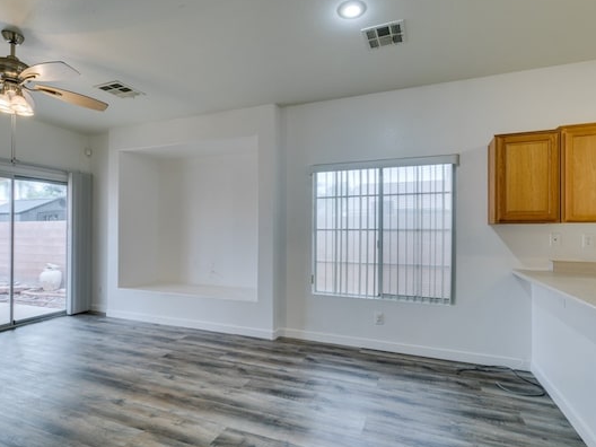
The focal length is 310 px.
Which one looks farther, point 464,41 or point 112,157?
point 112,157

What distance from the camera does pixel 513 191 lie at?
287 cm

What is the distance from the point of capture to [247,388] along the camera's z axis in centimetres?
275

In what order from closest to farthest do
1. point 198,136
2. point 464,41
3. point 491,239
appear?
1. point 464,41
2. point 491,239
3. point 198,136

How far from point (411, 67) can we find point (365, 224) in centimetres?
172

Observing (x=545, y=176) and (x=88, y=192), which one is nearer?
(x=545, y=176)

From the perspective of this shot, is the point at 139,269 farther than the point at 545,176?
Yes

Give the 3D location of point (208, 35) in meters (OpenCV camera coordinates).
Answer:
(-0.75, -1.56, 2.57)

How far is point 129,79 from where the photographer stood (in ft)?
11.0

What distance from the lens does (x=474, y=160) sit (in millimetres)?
3306

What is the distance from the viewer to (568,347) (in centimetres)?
241

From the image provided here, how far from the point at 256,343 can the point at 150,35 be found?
3373 millimetres

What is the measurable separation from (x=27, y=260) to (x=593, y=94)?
730 centimetres

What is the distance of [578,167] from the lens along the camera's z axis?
2.63 metres

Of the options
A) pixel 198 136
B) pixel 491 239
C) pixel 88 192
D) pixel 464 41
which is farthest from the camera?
pixel 88 192

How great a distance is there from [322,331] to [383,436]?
1.77m

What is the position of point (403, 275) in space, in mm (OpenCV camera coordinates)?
(1208, 603, 3560)

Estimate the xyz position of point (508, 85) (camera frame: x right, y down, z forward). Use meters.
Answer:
(2.15, -1.41, 3.18)

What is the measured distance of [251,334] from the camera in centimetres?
405

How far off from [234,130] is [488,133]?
120 inches

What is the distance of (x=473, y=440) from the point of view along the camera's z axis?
6.87ft

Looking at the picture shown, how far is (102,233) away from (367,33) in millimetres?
5127

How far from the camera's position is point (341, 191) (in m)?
3.86
